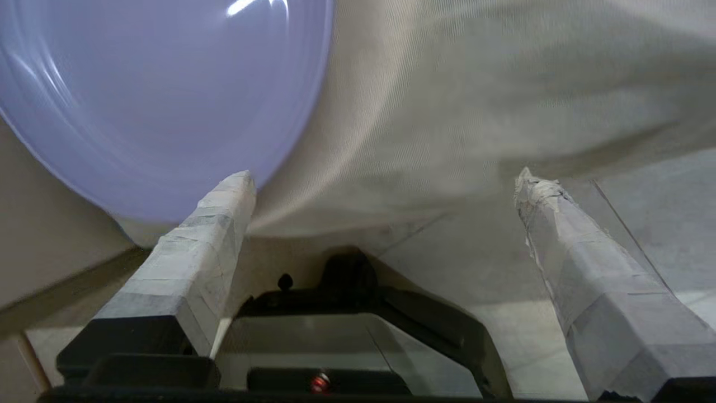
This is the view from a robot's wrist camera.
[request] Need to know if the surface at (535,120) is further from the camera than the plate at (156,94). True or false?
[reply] False
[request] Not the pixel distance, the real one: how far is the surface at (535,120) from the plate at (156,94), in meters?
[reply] 0.184 m
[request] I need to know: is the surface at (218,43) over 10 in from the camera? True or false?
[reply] False
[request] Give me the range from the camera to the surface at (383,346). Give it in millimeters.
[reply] 478 mm
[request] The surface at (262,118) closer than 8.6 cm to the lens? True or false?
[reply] False
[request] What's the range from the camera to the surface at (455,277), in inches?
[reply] 26.4 in
